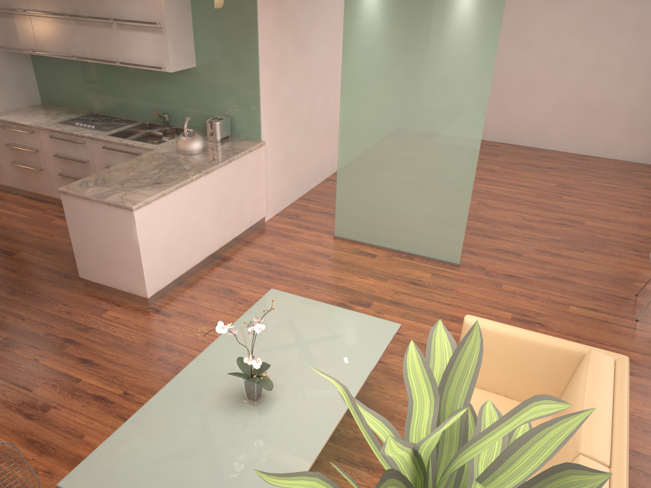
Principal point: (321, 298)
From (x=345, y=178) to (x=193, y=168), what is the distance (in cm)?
146

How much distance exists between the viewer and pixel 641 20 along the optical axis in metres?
7.47

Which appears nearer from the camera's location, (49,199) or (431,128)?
(431,128)

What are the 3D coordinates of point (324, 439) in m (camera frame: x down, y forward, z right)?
(0.67, 2.68, 0.01)

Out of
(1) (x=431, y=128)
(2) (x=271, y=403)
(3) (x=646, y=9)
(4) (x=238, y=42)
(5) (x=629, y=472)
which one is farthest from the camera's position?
(3) (x=646, y=9)

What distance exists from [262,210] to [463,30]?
2.60 m

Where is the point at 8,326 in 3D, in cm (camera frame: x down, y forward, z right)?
(22, 435, -243)

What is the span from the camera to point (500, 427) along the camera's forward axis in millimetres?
801

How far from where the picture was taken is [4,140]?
6225 millimetres

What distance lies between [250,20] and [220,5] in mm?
337

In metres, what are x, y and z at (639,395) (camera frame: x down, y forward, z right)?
(0.67, 3.86, 2.18)

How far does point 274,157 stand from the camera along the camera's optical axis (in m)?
5.96

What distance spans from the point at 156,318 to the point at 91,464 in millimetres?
2097

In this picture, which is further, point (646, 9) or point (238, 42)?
point (646, 9)

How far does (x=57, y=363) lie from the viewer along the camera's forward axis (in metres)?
3.98

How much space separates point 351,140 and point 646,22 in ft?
16.7

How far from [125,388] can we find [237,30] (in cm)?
343

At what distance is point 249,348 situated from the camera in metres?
3.27

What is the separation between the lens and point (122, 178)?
462cm

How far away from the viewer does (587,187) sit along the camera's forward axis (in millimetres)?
7336

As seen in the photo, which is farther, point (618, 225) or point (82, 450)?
point (618, 225)

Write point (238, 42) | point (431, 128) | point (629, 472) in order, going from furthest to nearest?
1. point (238, 42)
2. point (431, 128)
3. point (629, 472)

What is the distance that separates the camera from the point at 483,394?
3.21 m
